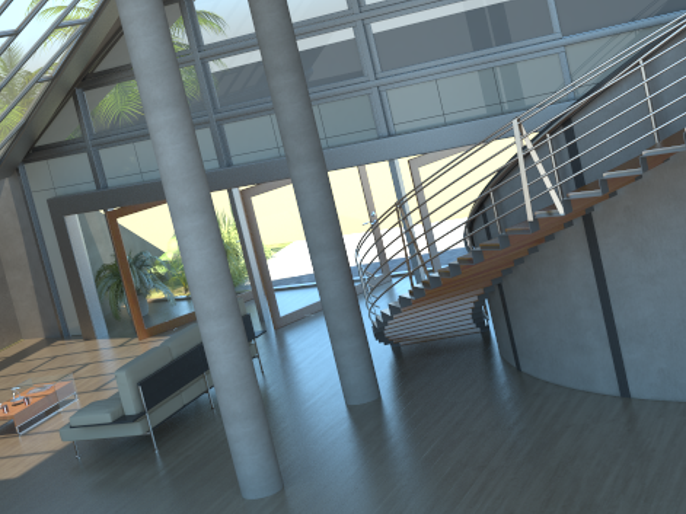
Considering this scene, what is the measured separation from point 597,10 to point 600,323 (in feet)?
17.4

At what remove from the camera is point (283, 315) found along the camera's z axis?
17.8 meters

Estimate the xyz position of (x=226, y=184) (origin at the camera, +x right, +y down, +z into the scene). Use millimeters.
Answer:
(-1608, -1006, 17743)

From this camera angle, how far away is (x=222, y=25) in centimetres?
1745

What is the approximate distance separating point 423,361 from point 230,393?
373 cm

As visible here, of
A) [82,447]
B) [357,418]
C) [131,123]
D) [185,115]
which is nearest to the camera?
[185,115]

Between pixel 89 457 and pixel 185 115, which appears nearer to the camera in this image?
pixel 185 115

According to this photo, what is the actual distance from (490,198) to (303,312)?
586 centimetres

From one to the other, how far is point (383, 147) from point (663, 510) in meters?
8.22

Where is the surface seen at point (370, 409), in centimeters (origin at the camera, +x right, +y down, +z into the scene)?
(27, 153, 1306)

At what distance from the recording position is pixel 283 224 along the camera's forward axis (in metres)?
17.8

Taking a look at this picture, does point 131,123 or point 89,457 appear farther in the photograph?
point 131,123

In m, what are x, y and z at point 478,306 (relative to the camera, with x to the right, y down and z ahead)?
(1.41, 0.51, 13.57)

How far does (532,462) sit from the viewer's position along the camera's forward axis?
1063 cm

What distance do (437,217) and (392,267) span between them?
3.52 meters

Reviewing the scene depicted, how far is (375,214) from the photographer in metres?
18.9

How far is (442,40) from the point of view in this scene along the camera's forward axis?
16208 millimetres

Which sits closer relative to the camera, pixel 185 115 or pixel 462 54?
pixel 185 115

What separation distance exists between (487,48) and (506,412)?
5.68 m

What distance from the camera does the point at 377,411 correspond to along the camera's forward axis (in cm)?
1295

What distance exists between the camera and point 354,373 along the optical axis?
13274 mm

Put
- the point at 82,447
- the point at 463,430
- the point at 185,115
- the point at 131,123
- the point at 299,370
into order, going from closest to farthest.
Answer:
1. the point at 185,115
2. the point at 463,430
3. the point at 82,447
4. the point at 299,370
5. the point at 131,123

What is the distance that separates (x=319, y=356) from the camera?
1569 centimetres
